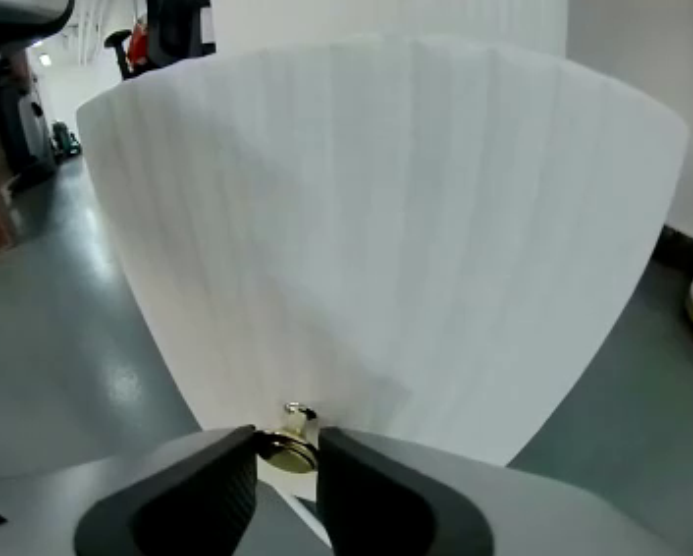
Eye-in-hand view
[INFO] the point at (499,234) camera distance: 8.5 cm
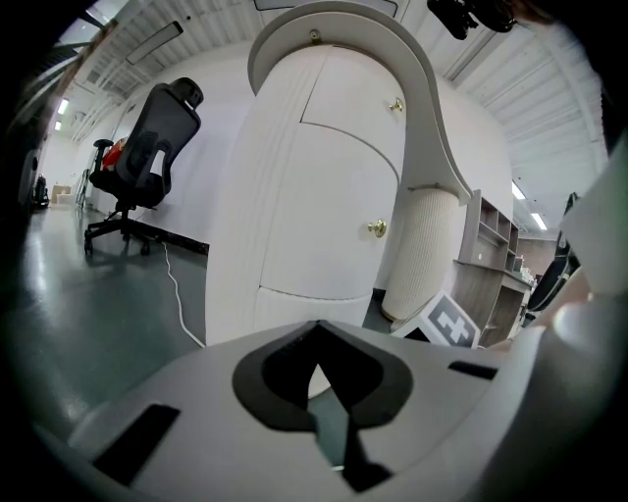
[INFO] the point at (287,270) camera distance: 17.9 cm
